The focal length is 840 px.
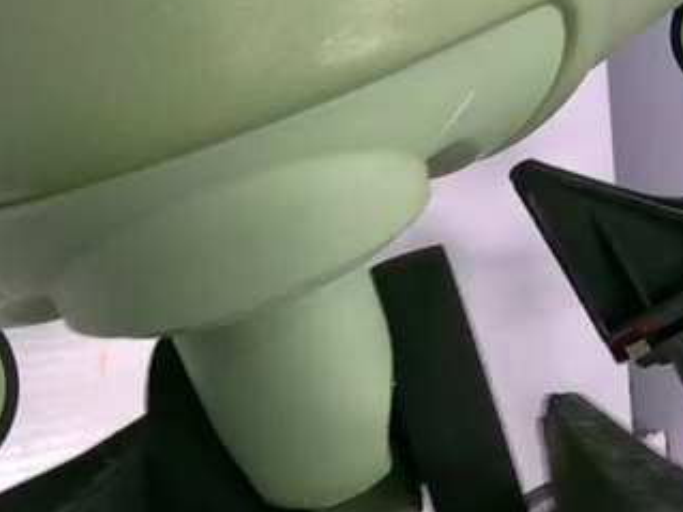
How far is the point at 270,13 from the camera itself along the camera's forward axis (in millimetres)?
81

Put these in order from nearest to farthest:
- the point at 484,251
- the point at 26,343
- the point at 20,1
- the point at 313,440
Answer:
the point at 20,1, the point at 313,440, the point at 26,343, the point at 484,251

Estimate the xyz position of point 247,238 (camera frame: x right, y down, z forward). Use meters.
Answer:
(-0.009, -0.002, 0.087)

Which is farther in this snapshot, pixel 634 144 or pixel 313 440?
pixel 634 144

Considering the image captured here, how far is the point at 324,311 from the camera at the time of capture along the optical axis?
0.10 metres

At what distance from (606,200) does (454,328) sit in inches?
10.10

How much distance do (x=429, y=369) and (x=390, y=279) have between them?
0.01 metres

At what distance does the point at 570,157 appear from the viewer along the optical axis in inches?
25.86

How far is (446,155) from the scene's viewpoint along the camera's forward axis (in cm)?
10.8

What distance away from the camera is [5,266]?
0.312ft

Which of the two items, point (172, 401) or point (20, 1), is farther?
point (172, 401)

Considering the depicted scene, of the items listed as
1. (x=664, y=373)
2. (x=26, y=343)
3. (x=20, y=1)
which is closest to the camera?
(x=20, y=1)

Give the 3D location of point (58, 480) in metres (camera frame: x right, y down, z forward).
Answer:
(-0.034, 0.028, 0.104)

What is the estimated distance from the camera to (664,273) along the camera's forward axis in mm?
351

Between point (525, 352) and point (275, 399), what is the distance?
1.643ft

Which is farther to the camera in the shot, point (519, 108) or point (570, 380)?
point (570, 380)

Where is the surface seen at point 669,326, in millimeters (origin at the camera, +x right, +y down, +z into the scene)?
(142, 30, 351)

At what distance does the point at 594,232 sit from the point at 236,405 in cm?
28.2

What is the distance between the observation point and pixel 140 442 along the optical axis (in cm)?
11.6

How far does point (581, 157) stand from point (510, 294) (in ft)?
0.54

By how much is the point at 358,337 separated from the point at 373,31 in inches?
1.45

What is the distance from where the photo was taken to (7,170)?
83 mm

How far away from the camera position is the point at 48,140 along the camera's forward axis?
8.1 centimetres
